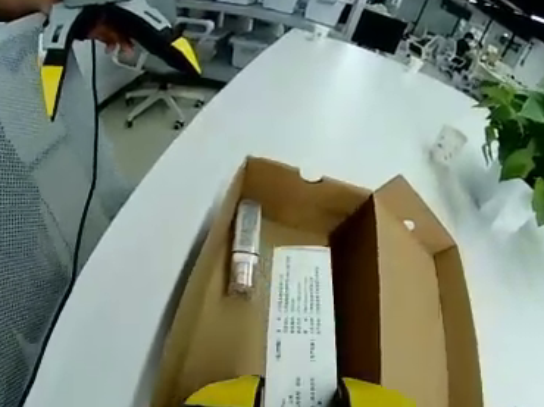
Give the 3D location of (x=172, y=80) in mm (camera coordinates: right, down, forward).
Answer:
(-726, -902, 2049)

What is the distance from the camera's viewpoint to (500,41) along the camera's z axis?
4.60 meters

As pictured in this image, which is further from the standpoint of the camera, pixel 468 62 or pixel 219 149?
pixel 468 62

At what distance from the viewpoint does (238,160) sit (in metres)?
0.48

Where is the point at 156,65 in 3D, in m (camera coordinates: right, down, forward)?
(-0.648, -0.775, 1.523)

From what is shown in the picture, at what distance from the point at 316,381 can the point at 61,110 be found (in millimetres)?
338

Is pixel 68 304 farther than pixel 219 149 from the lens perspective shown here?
No

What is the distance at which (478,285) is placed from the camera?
1.316 ft

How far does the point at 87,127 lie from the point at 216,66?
7.435 ft

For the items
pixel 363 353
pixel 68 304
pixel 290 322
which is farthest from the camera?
pixel 68 304

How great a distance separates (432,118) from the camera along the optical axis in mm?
895

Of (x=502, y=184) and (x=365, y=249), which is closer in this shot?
(x=365, y=249)

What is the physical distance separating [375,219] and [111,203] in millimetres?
328

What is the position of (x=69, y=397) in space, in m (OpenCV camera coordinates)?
(-0.191, 0.167, 0.197)

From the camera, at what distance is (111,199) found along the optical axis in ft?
1.22

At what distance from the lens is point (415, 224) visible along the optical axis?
372 millimetres

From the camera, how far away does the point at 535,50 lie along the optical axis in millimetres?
4095

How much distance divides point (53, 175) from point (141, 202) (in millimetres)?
131

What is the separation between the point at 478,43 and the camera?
15.783 ft

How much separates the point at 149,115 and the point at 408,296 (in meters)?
2.05

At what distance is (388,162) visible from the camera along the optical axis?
59.3 cm

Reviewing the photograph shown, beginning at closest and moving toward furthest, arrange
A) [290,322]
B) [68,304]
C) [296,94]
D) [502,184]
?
[290,322] → [68,304] → [502,184] → [296,94]

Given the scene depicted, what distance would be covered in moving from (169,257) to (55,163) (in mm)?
170
